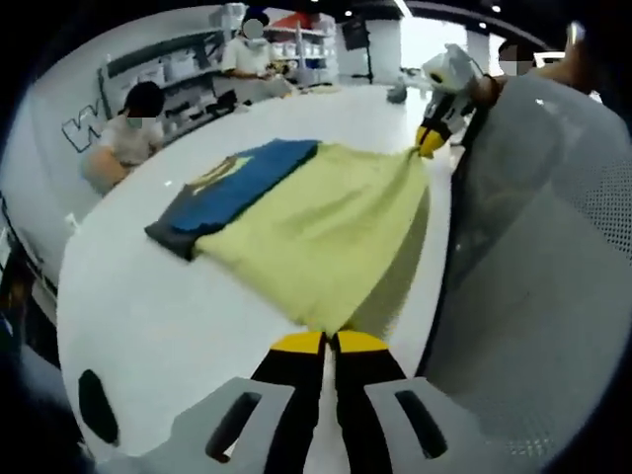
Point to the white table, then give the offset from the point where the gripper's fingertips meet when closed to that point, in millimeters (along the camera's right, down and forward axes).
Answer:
(168, 316), offset (-160, 32, 46)

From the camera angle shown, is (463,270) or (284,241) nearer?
(463,270)

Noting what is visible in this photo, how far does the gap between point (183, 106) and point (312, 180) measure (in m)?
2.901

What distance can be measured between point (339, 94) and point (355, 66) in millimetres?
3554

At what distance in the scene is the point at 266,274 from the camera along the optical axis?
0.193 meters

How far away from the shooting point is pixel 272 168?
0.348 metres

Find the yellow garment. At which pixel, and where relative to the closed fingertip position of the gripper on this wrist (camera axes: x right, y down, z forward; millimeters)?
(326, 231), offset (8, -58, 104)

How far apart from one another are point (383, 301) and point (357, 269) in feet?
0.129

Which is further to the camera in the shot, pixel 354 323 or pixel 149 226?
pixel 149 226

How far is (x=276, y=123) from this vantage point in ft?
2.038

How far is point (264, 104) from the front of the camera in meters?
1.112

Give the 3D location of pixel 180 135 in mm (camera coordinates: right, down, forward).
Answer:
(-1689, -1234, 1885)

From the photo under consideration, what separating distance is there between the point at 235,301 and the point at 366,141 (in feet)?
1.300

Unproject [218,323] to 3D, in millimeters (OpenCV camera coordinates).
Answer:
(-93, 77, 165)

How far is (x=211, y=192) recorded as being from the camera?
31.9 cm

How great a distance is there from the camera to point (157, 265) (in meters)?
0.222

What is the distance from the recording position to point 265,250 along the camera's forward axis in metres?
0.214

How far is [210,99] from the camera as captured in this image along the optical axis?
6.296ft

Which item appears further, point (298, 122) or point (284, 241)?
point (298, 122)
